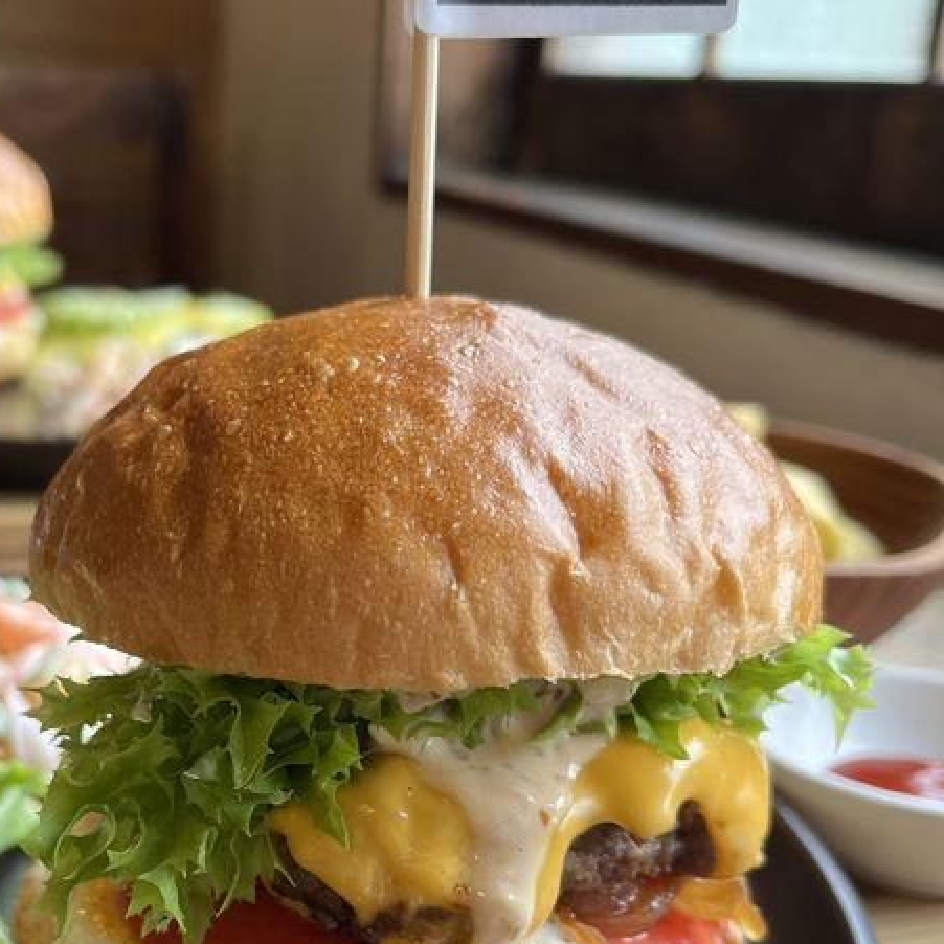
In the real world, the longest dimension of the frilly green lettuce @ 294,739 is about 111 mm.
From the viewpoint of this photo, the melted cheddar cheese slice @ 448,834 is 309 mm away.
